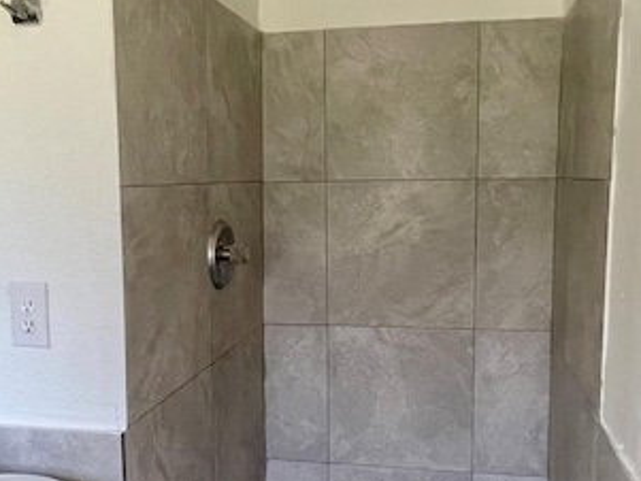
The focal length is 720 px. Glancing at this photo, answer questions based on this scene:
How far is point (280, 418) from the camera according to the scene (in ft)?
7.53

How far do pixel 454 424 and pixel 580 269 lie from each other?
751 millimetres

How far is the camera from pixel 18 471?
1.38 meters

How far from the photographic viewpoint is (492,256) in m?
2.16

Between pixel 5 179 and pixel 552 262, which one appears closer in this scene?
pixel 5 179

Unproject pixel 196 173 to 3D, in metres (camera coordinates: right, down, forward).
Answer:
(-0.29, -0.16, 1.71)

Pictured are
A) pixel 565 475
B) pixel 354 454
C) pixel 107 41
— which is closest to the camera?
pixel 107 41

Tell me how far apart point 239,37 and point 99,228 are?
889 millimetres

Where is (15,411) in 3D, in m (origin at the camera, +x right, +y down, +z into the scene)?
(-0.61, 0.34, 1.40)

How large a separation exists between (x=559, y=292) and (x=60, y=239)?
1.33 meters

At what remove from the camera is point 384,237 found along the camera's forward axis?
2211 millimetres

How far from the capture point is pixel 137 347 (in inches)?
54.7

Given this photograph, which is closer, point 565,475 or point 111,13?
point 111,13

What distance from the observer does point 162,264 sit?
4.98 feet

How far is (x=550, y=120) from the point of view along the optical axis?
2115 mm

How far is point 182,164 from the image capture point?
162cm

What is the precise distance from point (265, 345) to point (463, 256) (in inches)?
26.7

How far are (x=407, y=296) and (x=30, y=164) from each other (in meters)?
1.22

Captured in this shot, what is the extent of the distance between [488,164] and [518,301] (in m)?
0.41

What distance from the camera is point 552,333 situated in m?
2.11

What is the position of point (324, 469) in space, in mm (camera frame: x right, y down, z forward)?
(13, 740, 2282)

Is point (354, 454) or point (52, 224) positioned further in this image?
point (354, 454)

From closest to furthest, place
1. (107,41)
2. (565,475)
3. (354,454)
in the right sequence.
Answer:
(107,41)
(565,475)
(354,454)
